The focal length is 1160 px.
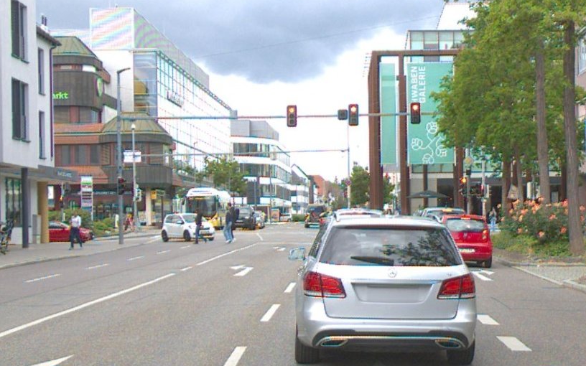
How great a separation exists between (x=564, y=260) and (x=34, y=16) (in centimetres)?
2824

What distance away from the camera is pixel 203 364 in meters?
11.8

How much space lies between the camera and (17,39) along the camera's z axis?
4942 cm

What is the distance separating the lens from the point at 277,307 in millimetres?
18698

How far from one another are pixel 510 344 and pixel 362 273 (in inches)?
137

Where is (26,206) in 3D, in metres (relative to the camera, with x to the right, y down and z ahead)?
(-13.52, 1.16, 60.30)

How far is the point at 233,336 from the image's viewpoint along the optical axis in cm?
1427

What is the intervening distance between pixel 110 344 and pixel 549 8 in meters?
22.6

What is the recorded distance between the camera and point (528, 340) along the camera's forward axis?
1405 cm

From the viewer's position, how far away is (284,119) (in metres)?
57.9

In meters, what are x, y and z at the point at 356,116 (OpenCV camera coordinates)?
(3.15, -3.14, 57.46)

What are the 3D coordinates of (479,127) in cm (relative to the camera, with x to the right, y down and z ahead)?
(744, -211, 4597)

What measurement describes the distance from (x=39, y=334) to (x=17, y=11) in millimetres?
36849

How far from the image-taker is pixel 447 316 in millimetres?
10776

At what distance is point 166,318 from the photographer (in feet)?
54.8

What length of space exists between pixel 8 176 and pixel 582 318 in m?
41.8

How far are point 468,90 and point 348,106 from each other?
11873 millimetres

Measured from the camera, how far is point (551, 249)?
120ft
